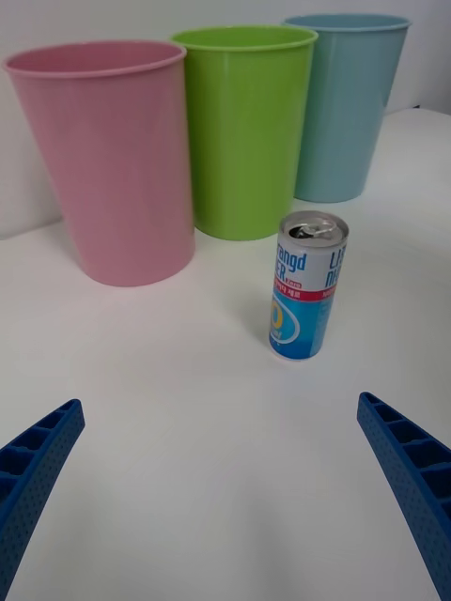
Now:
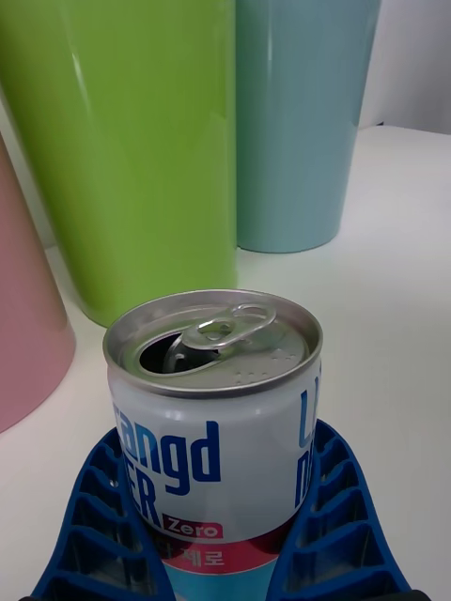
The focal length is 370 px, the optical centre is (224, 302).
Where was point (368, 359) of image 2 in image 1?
[369, 260]
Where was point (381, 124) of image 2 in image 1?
[417, 107]
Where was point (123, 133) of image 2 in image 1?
[250, 124]
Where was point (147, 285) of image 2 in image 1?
[244, 210]
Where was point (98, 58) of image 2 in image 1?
[246, 88]
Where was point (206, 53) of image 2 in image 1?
[296, 84]
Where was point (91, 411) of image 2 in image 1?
[214, 274]
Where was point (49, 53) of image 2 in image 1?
[223, 85]
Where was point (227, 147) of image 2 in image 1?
[299, 132]
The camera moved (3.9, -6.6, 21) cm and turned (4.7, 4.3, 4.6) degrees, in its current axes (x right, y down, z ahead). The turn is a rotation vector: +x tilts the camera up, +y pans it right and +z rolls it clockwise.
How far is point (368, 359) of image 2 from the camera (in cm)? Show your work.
In image 1: (369, 260)
Lens distortion: small
With the camera's turn undone = (369, 260) rotated by (-4.7, -4.3, -4.6) degrees = (334, 281)
Shift in y = 281 - 359 = -78 px
Pixels from centre = 281 - 302 = -21 px
Depth = (focal length × move down - pixels from centre × move ahead) / shift = (370 × (-6.6) - (-21) × 21) / (-78) = (-2442 - (-441)) / (-78) = -2001 / (-78) = 25.7 cm
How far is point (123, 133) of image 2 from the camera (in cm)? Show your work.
In image 1: (250, 124)
Lens distortion: small
With the camera's turn undone = (250, 124) rotated by (-4.7, -4.3, -4.6) degrees = (209, 160)
Shift in x = 209 - 123 = 86 px
Pixels from centre = 209 - 224 = -15 px
Depth = (focal length × move right - pixels from centre × move ahead) / shift = (370 × 3.9 - (-15) × 21) / 86 = (1443 - (-315)) / 86 = 1758 / 86 = 20.4 cm
